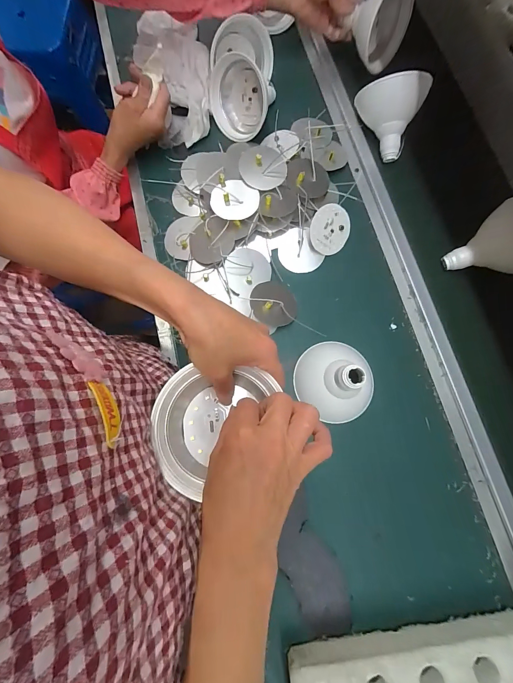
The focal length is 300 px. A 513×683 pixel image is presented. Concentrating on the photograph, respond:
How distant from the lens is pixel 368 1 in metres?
0.46

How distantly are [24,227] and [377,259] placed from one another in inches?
17.68

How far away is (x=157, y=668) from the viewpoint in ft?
0.53

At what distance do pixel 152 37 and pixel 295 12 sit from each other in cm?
26.9

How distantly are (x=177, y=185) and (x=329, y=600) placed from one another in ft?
2.07

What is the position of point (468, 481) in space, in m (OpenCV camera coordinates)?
(0.289, 0.189, 0.420)

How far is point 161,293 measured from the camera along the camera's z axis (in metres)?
0.22

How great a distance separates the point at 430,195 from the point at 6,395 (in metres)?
0.64

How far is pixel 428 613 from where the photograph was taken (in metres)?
0.39

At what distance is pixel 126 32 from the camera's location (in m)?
0.62

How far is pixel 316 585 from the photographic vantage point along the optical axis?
39.8cm

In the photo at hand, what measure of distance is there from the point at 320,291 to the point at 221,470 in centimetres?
33.8

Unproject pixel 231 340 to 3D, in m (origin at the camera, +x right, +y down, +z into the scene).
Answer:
(-0.018, -0.002, 0.227)

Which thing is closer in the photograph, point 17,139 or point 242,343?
point 242,343

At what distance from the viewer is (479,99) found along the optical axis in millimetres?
544

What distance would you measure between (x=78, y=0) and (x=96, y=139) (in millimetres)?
572

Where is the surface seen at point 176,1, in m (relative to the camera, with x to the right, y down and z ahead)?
(-0.122, -0.524, 0.438)

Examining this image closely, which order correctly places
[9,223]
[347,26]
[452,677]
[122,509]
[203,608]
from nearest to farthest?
[122,509] < [203,608] < [9,223] < [452,677] < [347,26]

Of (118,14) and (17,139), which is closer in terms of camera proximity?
(17,139)

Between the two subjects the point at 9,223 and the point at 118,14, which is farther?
the point at 118,14

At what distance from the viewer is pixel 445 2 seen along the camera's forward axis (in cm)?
48.8

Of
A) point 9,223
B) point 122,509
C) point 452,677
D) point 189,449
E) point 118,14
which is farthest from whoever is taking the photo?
point 118,14

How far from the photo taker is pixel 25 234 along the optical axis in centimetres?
21.5
